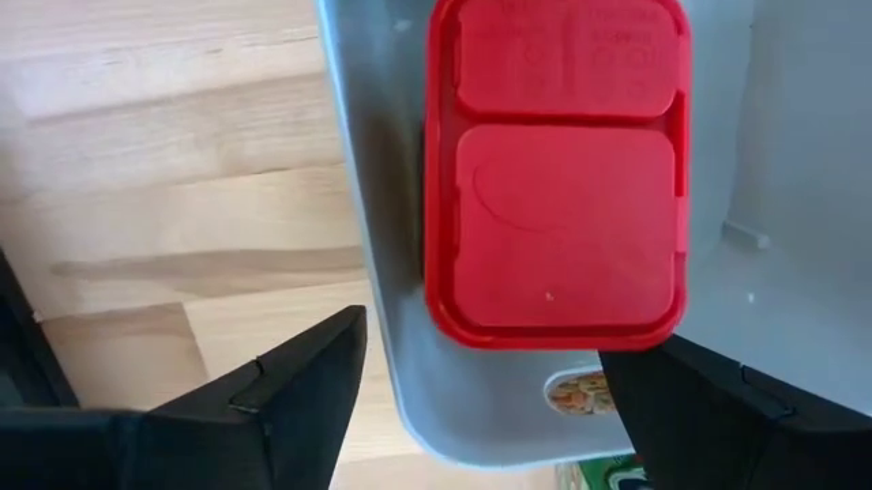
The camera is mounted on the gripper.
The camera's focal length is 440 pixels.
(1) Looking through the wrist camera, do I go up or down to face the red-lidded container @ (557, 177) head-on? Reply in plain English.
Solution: Up, as the camera sees it.
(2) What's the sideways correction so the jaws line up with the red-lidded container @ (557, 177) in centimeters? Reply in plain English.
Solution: Best guess: 1.0 cm right.
